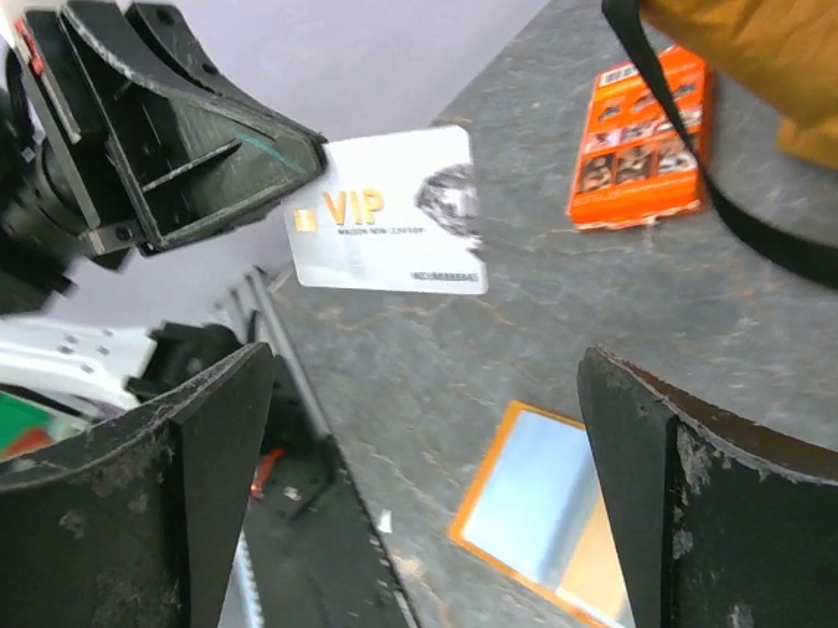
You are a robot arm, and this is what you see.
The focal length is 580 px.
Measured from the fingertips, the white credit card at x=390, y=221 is 64 mm away.
